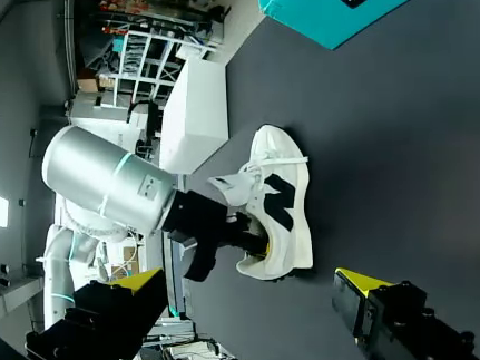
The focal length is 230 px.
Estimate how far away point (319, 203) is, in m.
0.386
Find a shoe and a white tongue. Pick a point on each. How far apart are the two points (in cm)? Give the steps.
Shoe: pixel (270, 185), depth ≈ 39.0 cm
White tongue: pixel (235, 186), depth ≈ 36.8 cm
Difference across the image ≈ 5.6 cm
Depth difference = 39.0 - 36.8 = 2.2 cm
Straight-line distance = sqrt(difference across the image^2 + depth difference^2) = sqrt(5.6^2 + 2.2^2) = 6.0 cm
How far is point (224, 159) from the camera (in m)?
0.713
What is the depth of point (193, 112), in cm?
64.4
